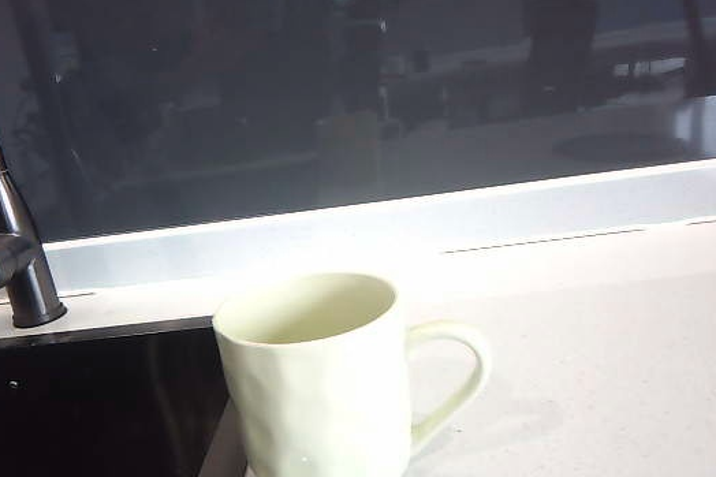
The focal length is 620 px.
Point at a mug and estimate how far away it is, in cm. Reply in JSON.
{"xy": [316, 347], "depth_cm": 25.1}
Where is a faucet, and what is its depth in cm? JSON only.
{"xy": [8, 260], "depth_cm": 53.4}
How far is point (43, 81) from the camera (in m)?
0.596
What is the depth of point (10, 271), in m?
0.536
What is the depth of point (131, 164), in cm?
62.0
